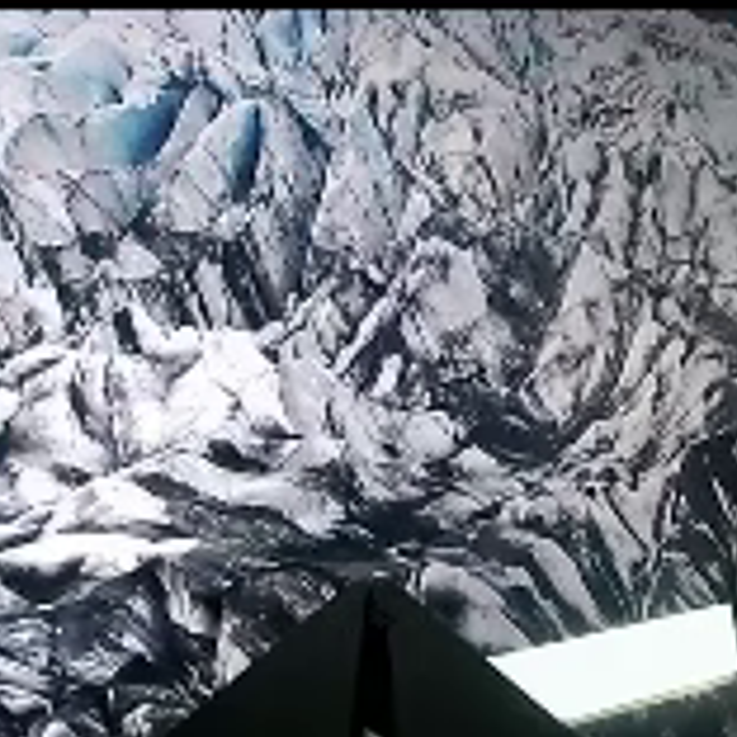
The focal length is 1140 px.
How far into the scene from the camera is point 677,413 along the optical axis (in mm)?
656

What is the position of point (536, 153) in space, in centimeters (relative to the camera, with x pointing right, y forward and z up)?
(9.4, 64.3, 12.0)

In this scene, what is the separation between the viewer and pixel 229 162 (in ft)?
1.750

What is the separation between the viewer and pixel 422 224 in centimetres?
58.9

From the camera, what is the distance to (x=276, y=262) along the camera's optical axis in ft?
1.758

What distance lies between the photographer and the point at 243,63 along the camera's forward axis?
551mm

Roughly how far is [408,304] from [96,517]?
0.195 meters

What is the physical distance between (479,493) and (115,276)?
20.9 cm

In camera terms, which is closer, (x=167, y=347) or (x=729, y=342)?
(x=167, y=347)

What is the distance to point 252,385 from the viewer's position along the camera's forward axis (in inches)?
20.26

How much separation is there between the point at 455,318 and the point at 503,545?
0.388 feet

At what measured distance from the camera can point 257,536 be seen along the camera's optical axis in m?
0.499

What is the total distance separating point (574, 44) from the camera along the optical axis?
0.680 meters

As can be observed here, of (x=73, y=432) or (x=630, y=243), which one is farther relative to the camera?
(x=630, y=243)

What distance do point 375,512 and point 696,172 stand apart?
328mm

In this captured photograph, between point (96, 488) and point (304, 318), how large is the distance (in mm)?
132

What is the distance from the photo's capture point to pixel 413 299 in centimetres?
57.4

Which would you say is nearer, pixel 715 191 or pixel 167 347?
pixel 167 347

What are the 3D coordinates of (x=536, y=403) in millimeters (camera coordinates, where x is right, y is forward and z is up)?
(89, 602, -19)

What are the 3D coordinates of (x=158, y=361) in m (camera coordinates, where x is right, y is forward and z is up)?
(-0.091, 0.492, 0.003)

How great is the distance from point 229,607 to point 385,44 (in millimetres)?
304
